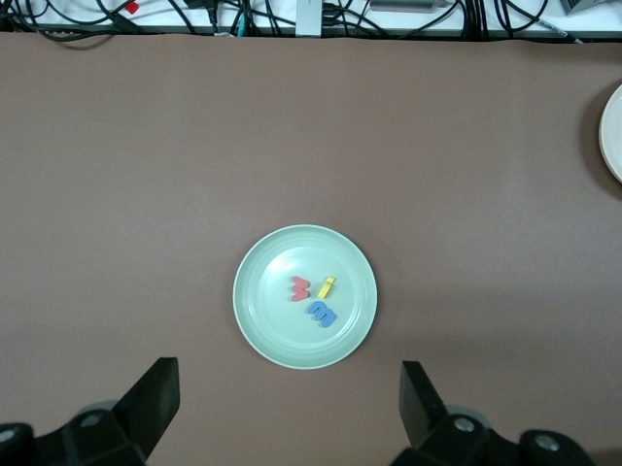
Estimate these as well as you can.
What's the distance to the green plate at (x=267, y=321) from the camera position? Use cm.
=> 53.8
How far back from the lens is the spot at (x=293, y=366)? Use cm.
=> 51.6
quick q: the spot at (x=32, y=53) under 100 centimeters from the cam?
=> yes
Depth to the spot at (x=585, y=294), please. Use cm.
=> 53.8
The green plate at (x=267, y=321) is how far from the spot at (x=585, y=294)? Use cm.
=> 45.9
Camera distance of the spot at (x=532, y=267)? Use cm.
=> 54.2
